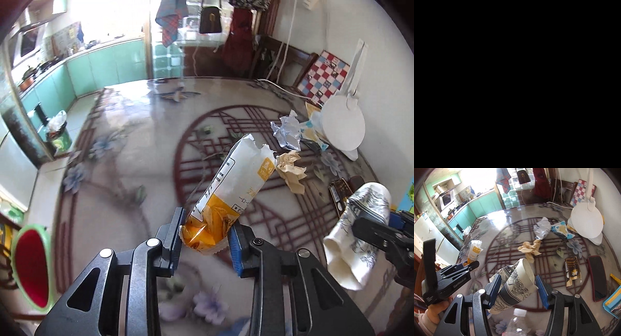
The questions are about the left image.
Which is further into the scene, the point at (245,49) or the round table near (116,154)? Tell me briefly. The point at (245,49) is farther.
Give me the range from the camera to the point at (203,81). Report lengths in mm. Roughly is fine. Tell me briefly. Depth: 472 millimeters.
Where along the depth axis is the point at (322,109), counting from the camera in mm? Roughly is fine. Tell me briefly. 324 millimeters, roughly.
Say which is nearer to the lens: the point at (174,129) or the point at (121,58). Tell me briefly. Looks like the point at (174,129).
